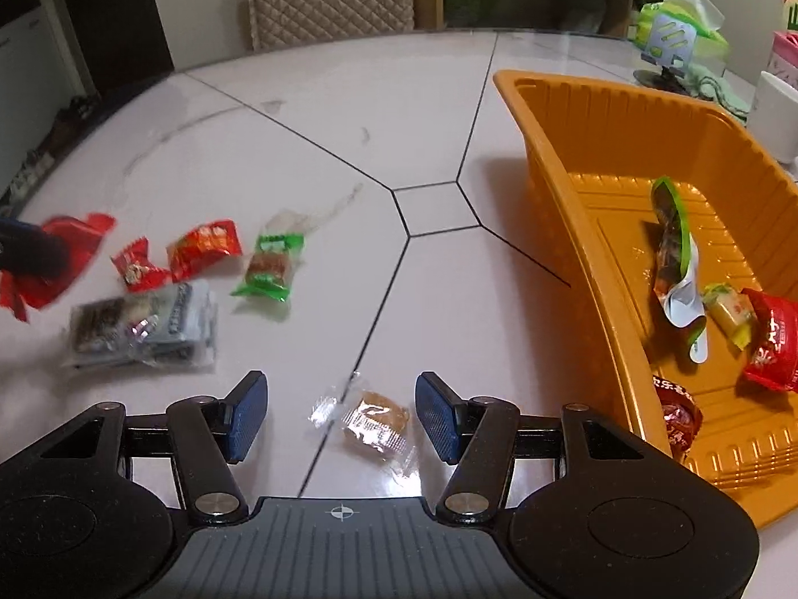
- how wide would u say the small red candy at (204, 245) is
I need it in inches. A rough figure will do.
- 1 inch
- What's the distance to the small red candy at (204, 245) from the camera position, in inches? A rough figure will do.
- 9 inches
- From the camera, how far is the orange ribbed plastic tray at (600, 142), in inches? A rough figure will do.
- 10 inches
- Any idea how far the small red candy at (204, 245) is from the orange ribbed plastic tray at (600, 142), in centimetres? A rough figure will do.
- 27 centimetres
